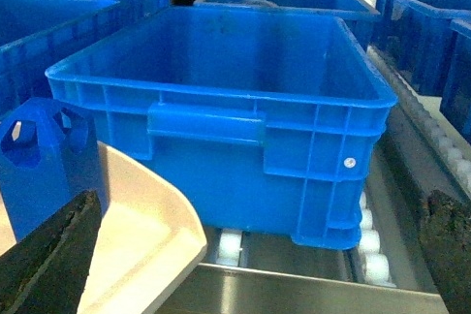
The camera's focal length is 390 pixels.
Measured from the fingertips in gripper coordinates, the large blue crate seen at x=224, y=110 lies 0.3 inches to the left, 3.6 inches down and 8.5 inches forward.
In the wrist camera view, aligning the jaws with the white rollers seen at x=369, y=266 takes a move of 5.4 inches to the right and 9.7 inches down.
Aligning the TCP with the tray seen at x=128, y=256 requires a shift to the left.
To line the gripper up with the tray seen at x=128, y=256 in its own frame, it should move 2.6 inches to the left and 4.8 inches down.
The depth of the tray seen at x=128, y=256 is 9.4 inches.
